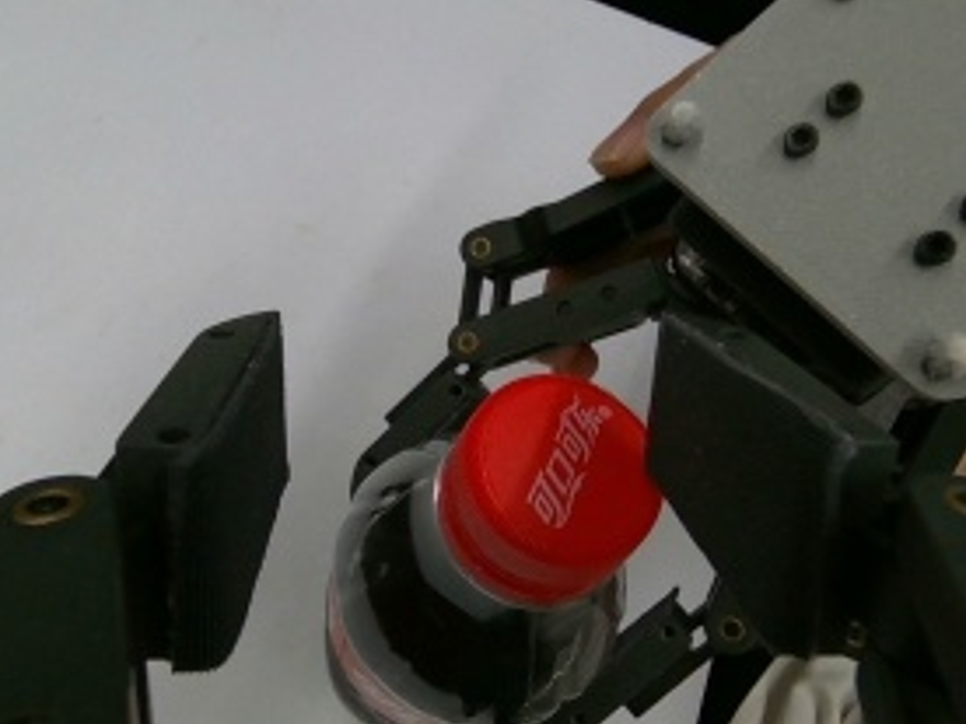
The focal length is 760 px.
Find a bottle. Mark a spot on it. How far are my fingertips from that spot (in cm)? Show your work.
Where the fingertips would meet: pixel (485, 414), depth ≈ 11.4 cm
Bottle: pixel (498, 522), depth ≈ 11.6 cm
Forward = object depth - fingertip depth = 11.6 - 11.4 = 0.2 cm
Right of the fingertips ≈ 0.2 cm
Down from the fingertips ≈ 1.7 cm
Distance = √(forward² + right² + down²) = √(0.2² + 0.2² + 1.7²) = 1.7 cm
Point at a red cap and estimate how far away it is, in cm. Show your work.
Pixel: (551, 498)
Edge pixels: (466, 570), (627, 410)
Size in the image = √((627 - 466)² + (570 - 410)²) = 227 px
Real size ≈ 3.8 cm
Depth = focal length × real size / size in the image = 760 × 3.8 / 227 = 12.7 cm
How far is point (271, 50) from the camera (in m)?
0.404
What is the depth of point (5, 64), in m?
0.372
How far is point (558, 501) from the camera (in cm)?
11.8
